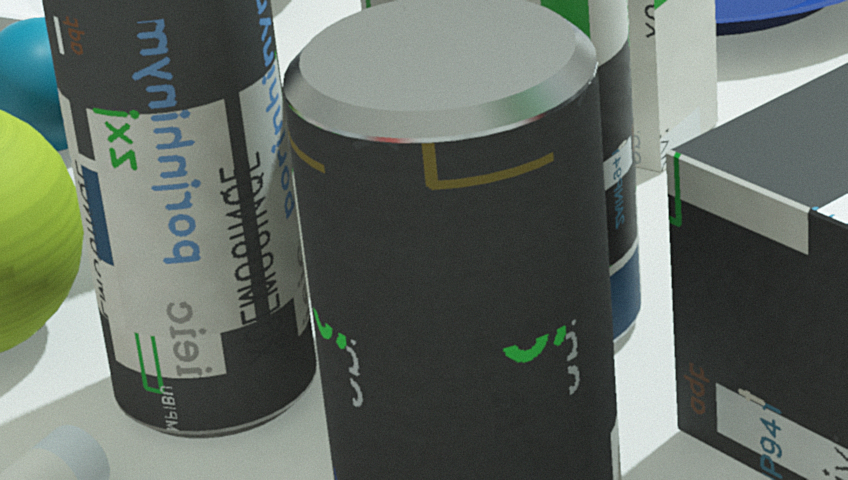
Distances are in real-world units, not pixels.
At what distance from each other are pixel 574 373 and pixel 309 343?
4.51 inches

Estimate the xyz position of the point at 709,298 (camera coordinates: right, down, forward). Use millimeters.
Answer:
(66, 14, 538)

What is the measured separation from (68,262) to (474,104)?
0.19 meters

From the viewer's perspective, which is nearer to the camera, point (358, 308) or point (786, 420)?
point (358, 308)

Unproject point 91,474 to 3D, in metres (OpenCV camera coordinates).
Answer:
(-0.080, 0.056, 0.555)

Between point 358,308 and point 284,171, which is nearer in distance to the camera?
point 358,308

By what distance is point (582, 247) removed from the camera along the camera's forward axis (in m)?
0.48

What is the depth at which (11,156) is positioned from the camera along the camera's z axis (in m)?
0.60

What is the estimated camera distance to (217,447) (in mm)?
580

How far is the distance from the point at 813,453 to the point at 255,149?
149 mm

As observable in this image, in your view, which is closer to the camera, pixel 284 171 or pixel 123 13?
pixel 123 13

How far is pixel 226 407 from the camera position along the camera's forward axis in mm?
575

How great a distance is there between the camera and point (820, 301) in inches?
20.00

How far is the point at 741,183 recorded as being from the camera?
0.51m

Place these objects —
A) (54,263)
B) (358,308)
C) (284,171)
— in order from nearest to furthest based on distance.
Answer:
(358,308)
(284,171)
(54,263)

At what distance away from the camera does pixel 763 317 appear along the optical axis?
525mm

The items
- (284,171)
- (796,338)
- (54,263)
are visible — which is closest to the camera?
(796,338)

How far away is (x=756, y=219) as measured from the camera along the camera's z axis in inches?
20.25

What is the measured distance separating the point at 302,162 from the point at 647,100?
21.8 cm

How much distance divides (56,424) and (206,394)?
48mm

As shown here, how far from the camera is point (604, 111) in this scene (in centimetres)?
56.7

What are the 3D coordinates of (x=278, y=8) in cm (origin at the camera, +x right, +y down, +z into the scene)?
(-5.2, -8.2, 82.1)

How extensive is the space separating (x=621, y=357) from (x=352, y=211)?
0.15 meters
